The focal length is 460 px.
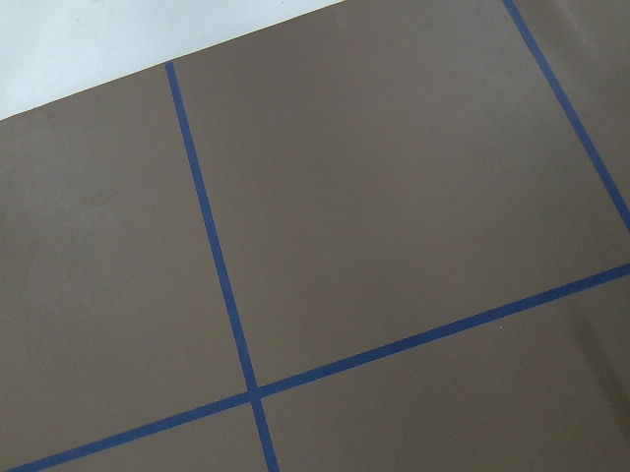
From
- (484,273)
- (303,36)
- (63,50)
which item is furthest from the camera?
(63,50)

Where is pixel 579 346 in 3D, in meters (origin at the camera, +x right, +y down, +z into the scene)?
(0.243, 0.100, 0.422)

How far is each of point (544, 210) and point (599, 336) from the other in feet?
0.42

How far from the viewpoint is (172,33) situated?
27.05 inches

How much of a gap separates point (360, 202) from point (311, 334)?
0.479ft

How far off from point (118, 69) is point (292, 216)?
402mm

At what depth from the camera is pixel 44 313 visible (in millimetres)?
484

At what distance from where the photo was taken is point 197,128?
525mm

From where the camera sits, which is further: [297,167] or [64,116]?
[64,116]

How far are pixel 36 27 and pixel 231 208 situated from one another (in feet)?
1.68

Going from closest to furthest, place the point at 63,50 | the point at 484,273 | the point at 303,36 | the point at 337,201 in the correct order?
the point at 484,273 → the point at 337,201 → the point at 303,36 → the point at 63,50

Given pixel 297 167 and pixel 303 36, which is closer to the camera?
pixel 297 167

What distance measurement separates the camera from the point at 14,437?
45.2 centimetres

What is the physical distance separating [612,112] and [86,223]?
1.899 feet

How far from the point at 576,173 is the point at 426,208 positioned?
6.12 inches

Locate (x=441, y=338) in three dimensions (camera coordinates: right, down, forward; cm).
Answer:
(12.0, 9.5, 43.6)

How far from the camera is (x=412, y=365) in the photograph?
0.43m

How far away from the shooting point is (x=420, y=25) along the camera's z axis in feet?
1.74

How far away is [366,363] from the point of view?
17.22 inches

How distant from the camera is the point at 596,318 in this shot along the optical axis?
42.7cm

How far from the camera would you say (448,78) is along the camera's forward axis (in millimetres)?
509

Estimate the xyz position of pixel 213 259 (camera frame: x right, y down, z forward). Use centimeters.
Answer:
(-10.7, 2.1, 48.1)

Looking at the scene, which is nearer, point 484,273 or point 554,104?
point 484,273
